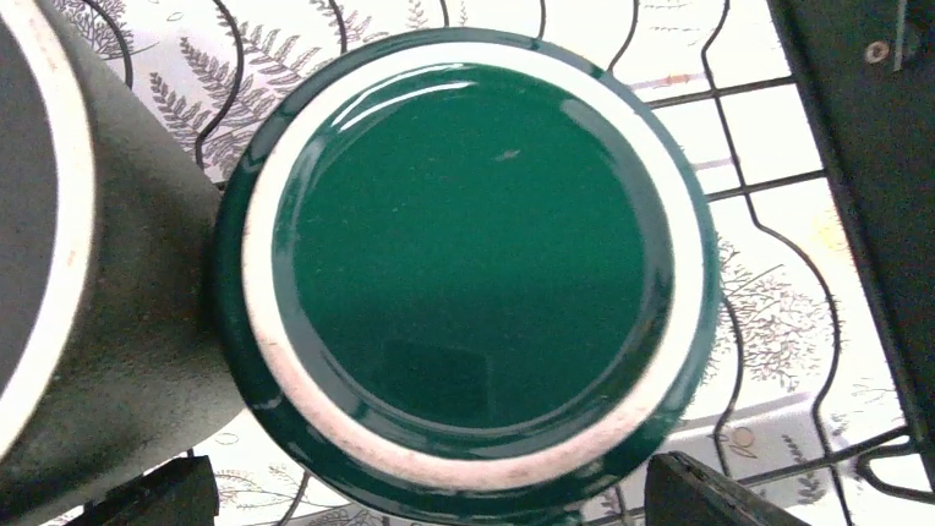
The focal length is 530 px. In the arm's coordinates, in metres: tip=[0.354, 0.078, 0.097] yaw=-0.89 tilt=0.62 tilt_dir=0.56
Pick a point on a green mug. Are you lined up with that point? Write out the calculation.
Green mug: at (464, 274)
Where the gripper would land, going straight down: (428, 483)
Offset right in the picture ~ 0.004 m
Offset up in the picture ~ 0.034 m
Picture right, in the arm's axes = (cos(yaw), sin(yaw)) = (cos(-0.89), sin(-0.89)) = (0.629, -0.777)
Picture up, in the arm's axes = (-sin(yaw), cos(yaw)) = (0.777, 0.629)
Move = offset right * picture right + offset up * picture up = 0.004 * (0.629, -0.777) + 0.034 * (0.777, 0.629) = (0.029, 0.018) m
New position = tip + move = (0.354, 0.078) + (0.029, 0.018) = (0.383, 0.096) m
Length of the move = sqrt(0.029**2 + 0.018**2) = 0.034 m
Lined up (within 0.02 m)? 0.034 >= 0.02, so no
